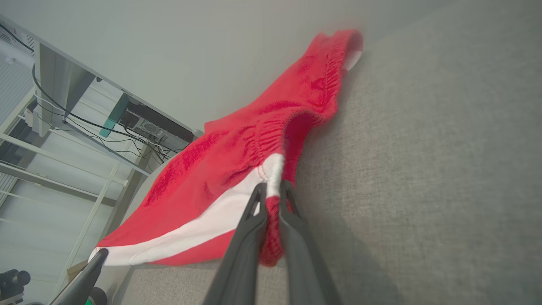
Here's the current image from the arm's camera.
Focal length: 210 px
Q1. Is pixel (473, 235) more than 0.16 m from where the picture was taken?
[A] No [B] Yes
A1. [A]

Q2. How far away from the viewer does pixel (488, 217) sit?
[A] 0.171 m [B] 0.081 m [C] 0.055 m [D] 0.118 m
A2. [B]

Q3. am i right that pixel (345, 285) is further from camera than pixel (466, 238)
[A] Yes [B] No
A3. [A]

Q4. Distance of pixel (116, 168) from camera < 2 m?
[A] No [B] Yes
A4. [B]

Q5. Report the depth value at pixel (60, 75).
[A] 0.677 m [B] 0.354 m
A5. [A]

